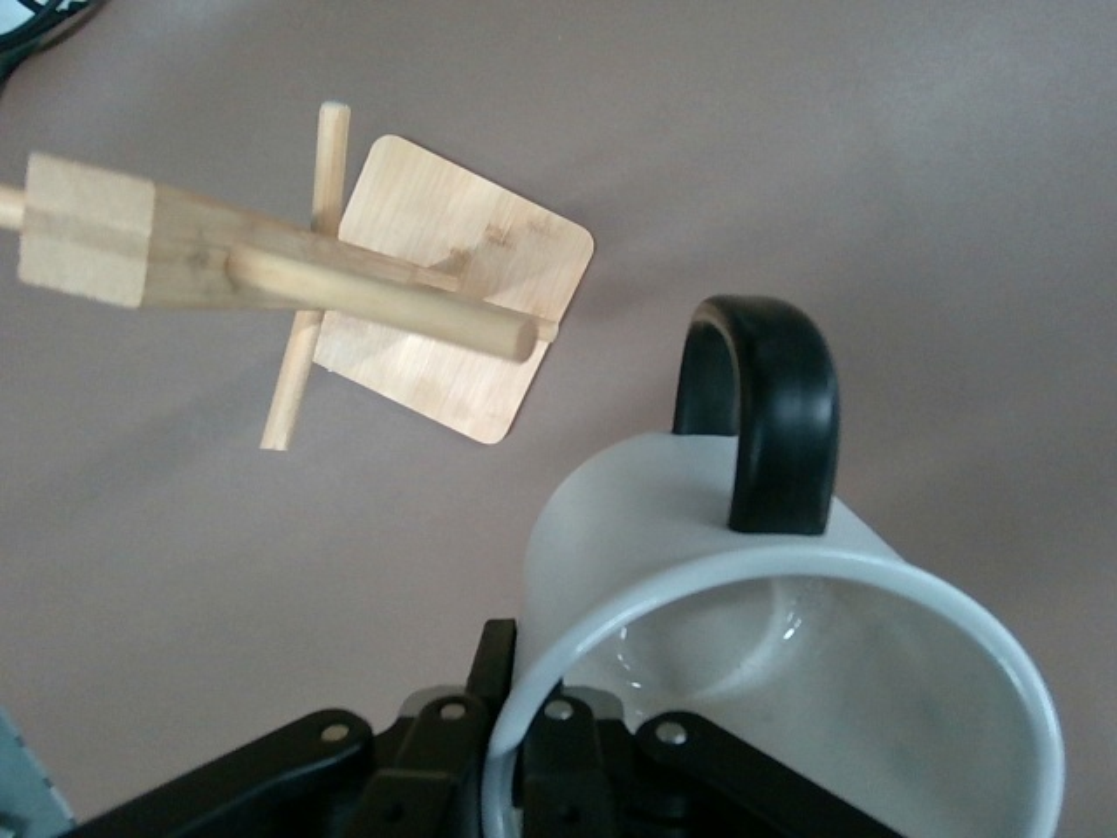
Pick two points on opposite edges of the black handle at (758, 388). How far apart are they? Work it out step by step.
Real size ≈ 4.2 cm
Opposite edges: (747, 531), (766, 299)
Size in pixels = sqrt((766 - 747)^2 + (531 - 299)^2) = 233 px
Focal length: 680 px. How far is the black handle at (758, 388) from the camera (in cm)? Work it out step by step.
Distance from the camera = focal length * real size / size in pixels = 680 * 4.2 / 233 = 12.3 cm
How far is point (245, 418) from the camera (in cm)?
48.8
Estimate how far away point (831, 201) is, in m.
0.449
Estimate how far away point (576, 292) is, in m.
0.464
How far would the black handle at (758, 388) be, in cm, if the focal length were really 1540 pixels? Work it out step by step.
Distance from the camera = focal length * real size / size in pixels = 1540 * 4.2 / 233 = 27.8 cm
